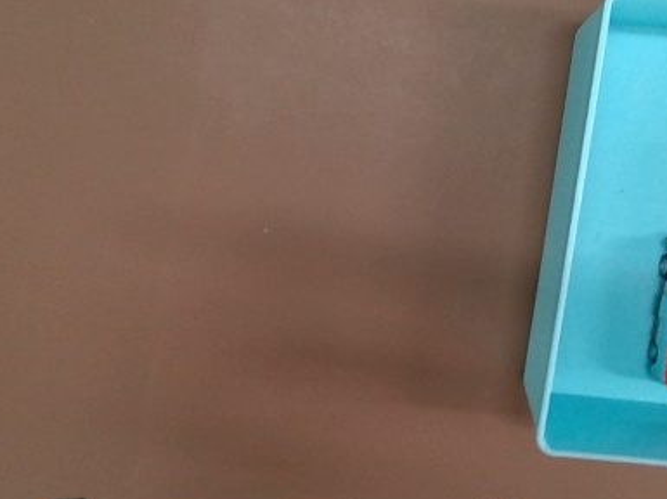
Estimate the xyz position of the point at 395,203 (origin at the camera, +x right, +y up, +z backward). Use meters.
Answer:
(0.051, 0.037, -0.549)

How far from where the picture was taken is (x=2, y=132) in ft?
1.846

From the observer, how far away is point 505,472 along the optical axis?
58.3cm

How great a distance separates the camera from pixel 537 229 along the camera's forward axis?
545 mm

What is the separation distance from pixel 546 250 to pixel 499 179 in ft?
0.222

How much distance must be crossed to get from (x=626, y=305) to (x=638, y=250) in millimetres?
47

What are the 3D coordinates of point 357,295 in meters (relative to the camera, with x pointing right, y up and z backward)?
(0.020, -0.039, -0.565)

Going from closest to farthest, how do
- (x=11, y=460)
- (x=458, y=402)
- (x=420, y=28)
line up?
(x=420, y=28) < (x=458, y=402) < (x=11, y=460)

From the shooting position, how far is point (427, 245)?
55.3 cm

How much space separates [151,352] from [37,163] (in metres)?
0.187

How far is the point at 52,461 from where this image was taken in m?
0.614

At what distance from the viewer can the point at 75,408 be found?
0.603 m

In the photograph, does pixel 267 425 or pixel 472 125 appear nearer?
pixel 472 125

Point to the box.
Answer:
[567, 293]

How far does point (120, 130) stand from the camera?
0.555 meters

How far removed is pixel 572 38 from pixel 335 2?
0.184 m

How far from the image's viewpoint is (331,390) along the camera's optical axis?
22.89 inches

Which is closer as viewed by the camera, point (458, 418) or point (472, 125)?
point (472, 125)
